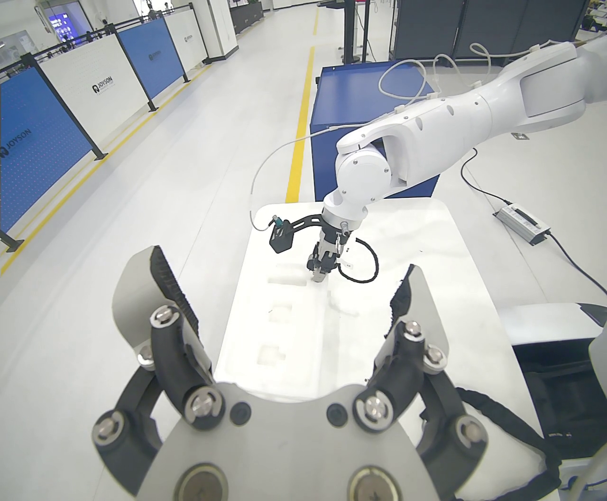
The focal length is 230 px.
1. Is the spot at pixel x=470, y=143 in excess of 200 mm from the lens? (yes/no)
yes
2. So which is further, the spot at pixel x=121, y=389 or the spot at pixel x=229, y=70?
the spot at pixel x=229, y=70
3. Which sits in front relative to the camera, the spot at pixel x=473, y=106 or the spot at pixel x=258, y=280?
the spot at pixel x=473, y=106
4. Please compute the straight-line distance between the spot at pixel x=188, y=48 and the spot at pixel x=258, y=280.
5896 mm
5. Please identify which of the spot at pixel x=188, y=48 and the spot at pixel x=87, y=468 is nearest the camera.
the spot at pixel x=87, y=468
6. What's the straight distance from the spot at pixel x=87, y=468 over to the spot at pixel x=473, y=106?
1637 mm
